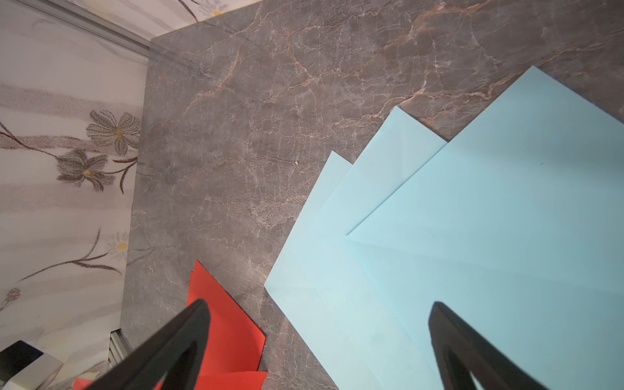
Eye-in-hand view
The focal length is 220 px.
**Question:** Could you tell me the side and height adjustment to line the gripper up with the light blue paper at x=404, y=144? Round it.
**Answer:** Move 8 centimetres right and 3 centimetres up to align with the light blue paper at x=404, y=144.

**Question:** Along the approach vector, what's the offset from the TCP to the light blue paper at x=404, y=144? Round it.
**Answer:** Close to 13 centimetres.

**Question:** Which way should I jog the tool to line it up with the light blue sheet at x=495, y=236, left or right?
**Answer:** Right, I think.

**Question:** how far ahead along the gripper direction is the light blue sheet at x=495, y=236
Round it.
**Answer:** About 7 centimetres, forward only.

